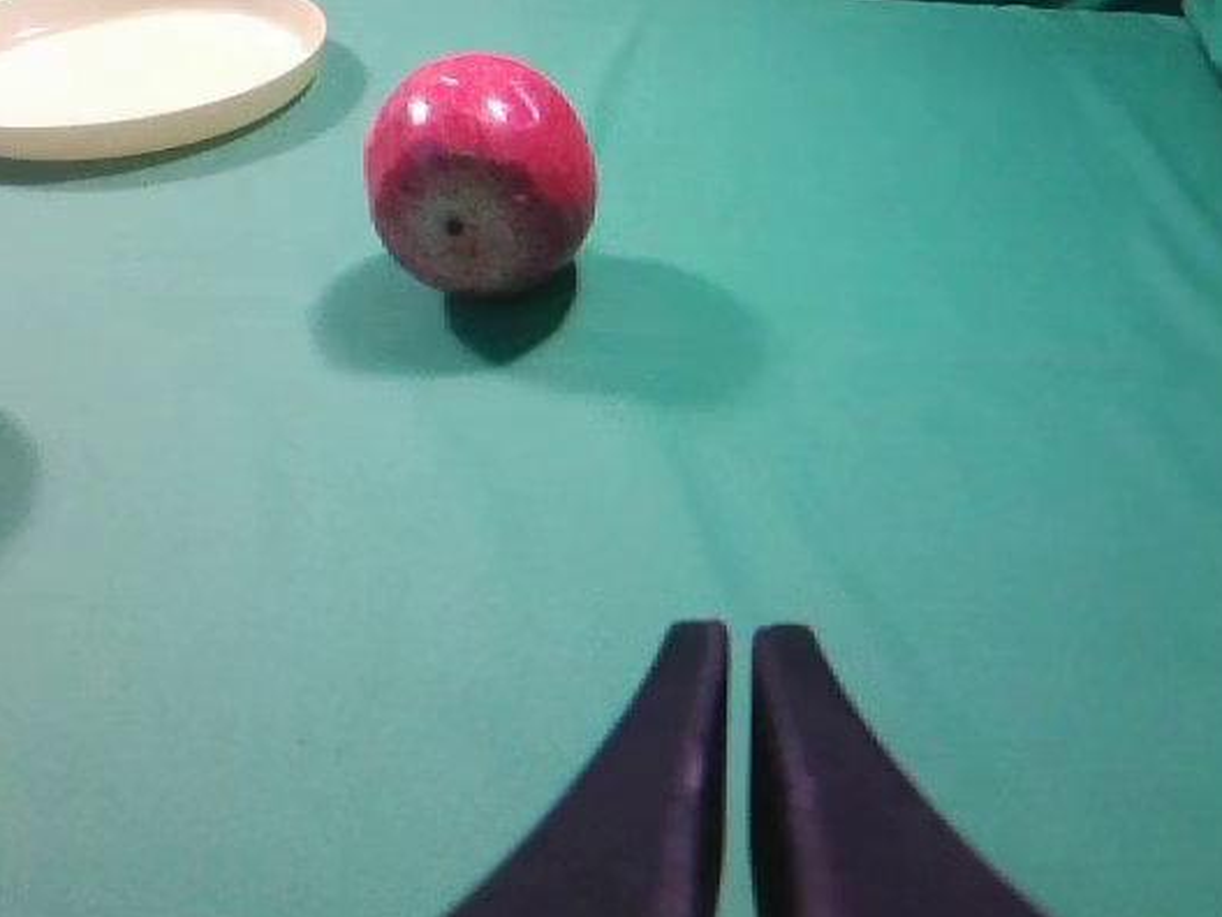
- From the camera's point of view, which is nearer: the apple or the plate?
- The apple.
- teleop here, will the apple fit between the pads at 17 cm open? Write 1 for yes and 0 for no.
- 1
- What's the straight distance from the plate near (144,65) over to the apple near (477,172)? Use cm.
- 29.0 cm.
